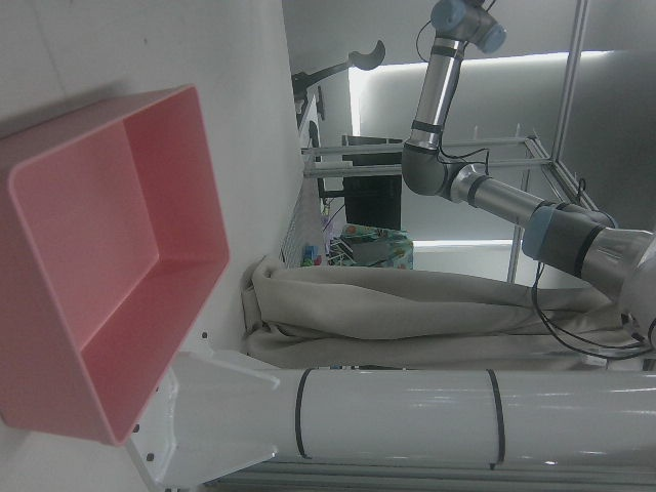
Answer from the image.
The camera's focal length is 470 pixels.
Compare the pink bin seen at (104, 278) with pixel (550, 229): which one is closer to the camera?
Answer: The pink bin seen at (104, 278)
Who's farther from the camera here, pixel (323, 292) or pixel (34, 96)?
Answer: Pixel (323, 292)
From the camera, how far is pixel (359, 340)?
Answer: 1023 mm
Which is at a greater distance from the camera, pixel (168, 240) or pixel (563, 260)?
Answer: Pixel (563, 260)
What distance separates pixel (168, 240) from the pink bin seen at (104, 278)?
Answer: 130 mm
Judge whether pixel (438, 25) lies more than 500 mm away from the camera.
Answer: Yes
